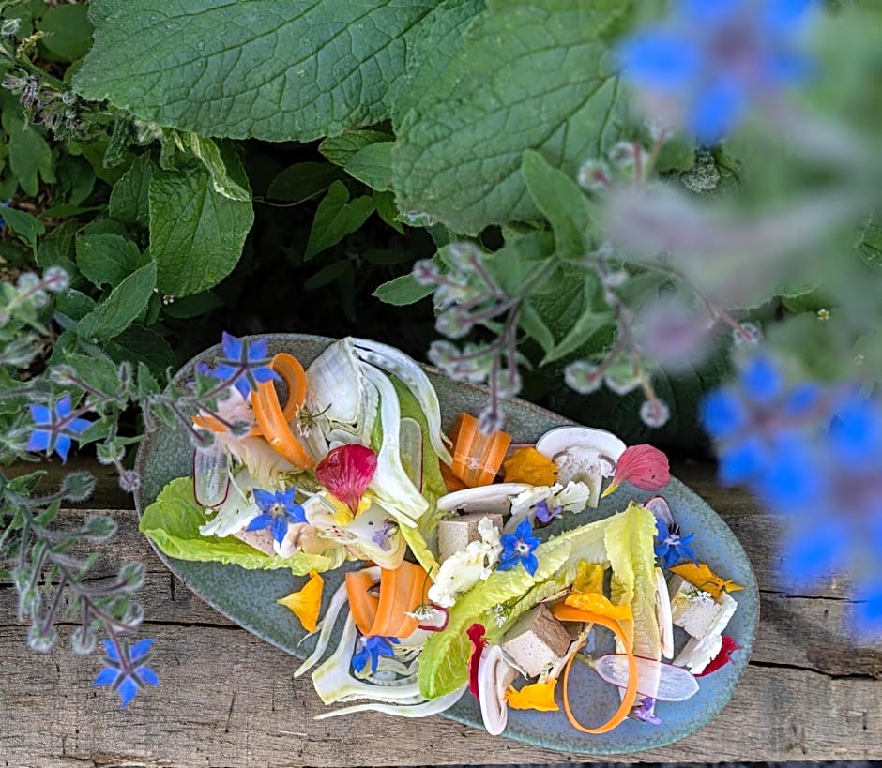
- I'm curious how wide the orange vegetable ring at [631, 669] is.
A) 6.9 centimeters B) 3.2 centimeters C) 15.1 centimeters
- B
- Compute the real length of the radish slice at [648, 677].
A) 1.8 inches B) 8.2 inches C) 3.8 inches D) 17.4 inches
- A
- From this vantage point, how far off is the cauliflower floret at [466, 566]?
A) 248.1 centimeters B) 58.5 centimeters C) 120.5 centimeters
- B
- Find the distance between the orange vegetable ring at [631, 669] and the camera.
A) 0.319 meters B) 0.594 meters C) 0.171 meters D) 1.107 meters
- B
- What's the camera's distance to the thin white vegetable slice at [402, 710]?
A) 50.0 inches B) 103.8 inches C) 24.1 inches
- C
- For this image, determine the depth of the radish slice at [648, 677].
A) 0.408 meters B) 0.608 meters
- B
